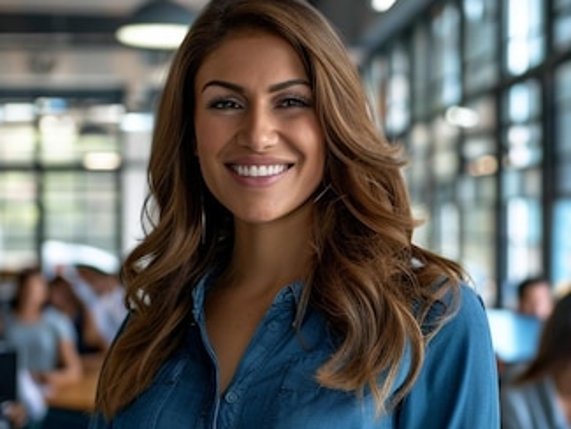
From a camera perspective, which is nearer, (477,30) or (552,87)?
(552,87)

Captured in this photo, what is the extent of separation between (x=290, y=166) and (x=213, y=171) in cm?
10

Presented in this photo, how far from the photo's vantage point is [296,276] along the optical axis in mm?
1398

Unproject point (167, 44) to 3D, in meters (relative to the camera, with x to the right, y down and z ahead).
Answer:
(-0.65, -0.93, 6.22)

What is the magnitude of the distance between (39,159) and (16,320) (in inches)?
395

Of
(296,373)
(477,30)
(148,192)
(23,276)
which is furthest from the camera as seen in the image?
(477,30)

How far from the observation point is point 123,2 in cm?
1485

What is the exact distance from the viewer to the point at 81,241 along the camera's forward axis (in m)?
16.3

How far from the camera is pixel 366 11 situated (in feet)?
37.6

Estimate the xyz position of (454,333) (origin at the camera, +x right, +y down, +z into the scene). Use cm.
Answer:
(18, 13, 123)

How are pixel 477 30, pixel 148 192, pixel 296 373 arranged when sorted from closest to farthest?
pixel 296 373 → pixel 148 192 → pixel 477 30

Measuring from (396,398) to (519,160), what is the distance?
23.4 ft

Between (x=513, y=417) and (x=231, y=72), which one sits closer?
(x=231, y=72)

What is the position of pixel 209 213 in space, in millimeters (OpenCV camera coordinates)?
(-103, -1, 1525)

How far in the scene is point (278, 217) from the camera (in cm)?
136

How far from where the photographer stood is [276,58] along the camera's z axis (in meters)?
1.31

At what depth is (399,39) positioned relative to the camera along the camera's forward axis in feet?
40.4

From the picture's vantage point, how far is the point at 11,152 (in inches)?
633

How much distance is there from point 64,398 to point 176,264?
449cm

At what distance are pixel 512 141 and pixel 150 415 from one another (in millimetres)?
7248

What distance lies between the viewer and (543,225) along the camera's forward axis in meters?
7.50

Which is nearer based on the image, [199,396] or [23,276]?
[199,396]

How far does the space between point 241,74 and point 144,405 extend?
0.41 m
